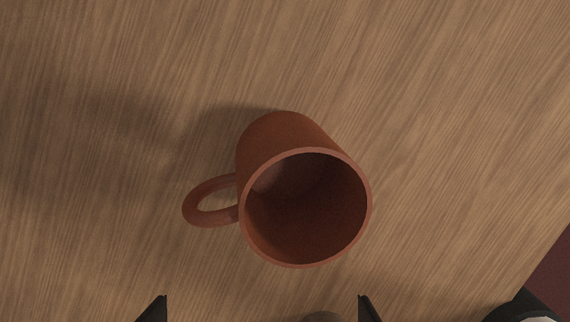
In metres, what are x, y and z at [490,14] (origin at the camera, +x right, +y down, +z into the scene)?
(0.152, -0.108, 0.263)

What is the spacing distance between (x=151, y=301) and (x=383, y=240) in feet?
0.70

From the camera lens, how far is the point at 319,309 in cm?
33.4

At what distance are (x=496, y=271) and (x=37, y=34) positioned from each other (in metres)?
0.43

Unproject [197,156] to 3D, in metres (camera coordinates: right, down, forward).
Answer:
(-0.067, -0.003, 0.265)

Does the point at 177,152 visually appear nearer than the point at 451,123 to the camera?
Yes

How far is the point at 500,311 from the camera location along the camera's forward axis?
1.192 ft

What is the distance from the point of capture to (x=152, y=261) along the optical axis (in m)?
0.29

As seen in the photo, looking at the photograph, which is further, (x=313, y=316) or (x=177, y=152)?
(x=313, y=316)

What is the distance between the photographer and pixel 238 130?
0.863ft

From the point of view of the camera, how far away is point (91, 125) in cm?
24.5

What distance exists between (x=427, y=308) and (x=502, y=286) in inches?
3.14

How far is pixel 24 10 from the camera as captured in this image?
0.22 meters

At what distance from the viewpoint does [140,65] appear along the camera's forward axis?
0.24 meters

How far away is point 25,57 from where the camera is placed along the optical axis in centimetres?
22.4

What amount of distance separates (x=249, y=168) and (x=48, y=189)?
0.559ft

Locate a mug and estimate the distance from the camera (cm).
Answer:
(291, 193), 28.3 cm
